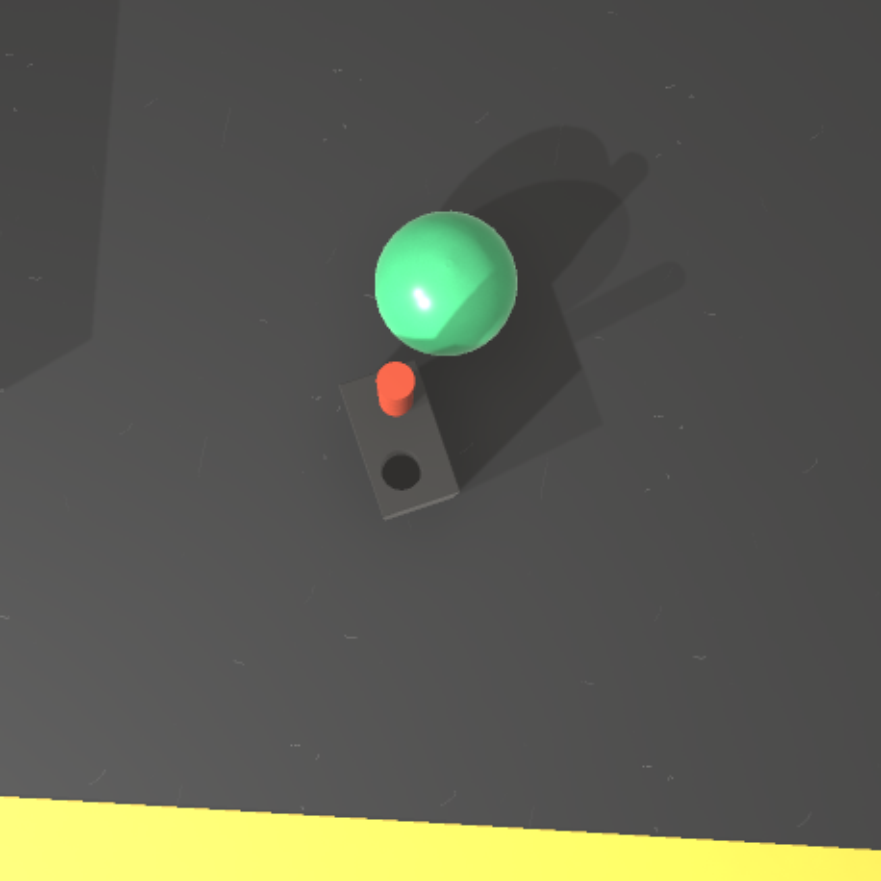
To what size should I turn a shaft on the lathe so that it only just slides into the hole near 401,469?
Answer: 1.8 cm
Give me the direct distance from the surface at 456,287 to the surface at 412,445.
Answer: 7.1 cm
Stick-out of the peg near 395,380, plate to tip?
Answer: 4.8 cm
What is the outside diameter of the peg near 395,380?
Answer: 1.5 cm
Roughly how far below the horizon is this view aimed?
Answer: 83 deg
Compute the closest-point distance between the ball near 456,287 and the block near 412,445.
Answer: 1.0 cm
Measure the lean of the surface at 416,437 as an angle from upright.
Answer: 90 deg
